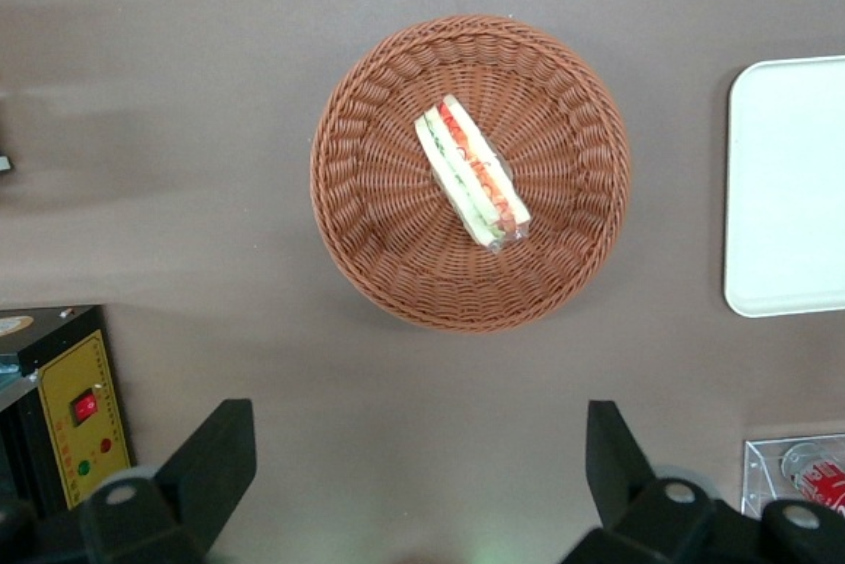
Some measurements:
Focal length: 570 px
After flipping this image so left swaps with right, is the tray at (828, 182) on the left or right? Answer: left
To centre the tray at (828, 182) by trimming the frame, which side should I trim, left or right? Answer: left
